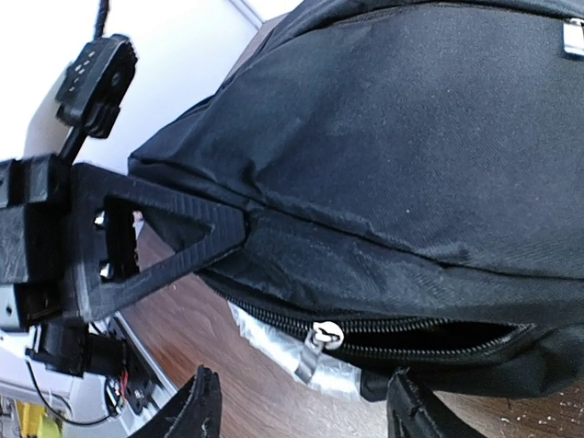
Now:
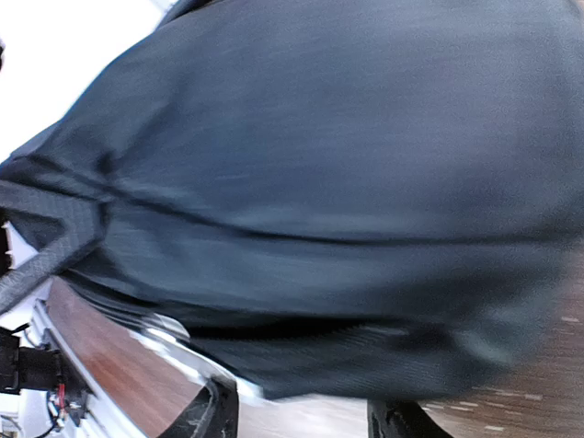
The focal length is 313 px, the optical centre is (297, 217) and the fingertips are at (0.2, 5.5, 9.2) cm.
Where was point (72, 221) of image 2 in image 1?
[217, 225]
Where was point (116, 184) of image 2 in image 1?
[261, 196]
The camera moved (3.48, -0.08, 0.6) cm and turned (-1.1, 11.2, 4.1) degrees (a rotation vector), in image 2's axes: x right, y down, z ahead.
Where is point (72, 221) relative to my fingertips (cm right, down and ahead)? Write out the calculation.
In image 1: (217, 225)
Lens distortion: too large to triangulate
Estimated depth ~ 10.2 cm
Right of the camera ~ -9.0 cm
Down from the camera ~ 0.2 cm
Offset = (right, down, depth) - fingertips = (-9.0, 0.2, 10.2) - (0.2, 5.5, 9.2) = (-9.2, -5.3, 1.0) cm
Between the fingers? no
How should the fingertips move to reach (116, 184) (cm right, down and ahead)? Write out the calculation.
In image 1: (261, 196)
Lens distortion: too large to triangulate
Estimated depth ~ 11.2 cm
Right of the camera ~ -7.4 cm
Down from the camera ~ -1.3 cm
Offset = (right, down, depth) - fingertips = (-7.4, -1.3, 11.2) - (0.2, 5.5, 9.2) = (-7.6, -6.8, 2.0) cm
Between the fingers? no
